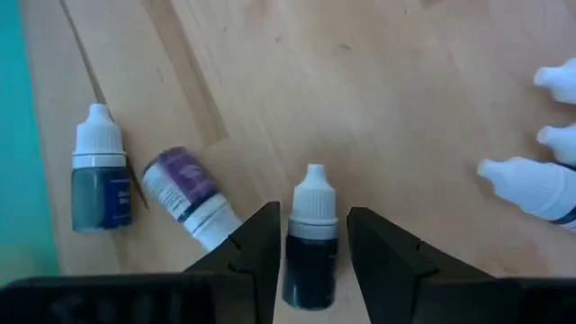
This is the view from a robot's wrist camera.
Suppose the left side of the image were blacked out. Would the white cap located at <535, 184> be hidden?
no
Would the tiny white-capped bottle located at <554, 77> survive a crop that discards everything to the left of the gripper?
yes
Suppose a sheet of paper hides the photo's left half. Would most of the tiny white-capped bottle located at <554, 77> be hidden?
no
Suppose the white cap located at <535, 184> gets nudged to the left in the picture; would it end up more centred?
yes
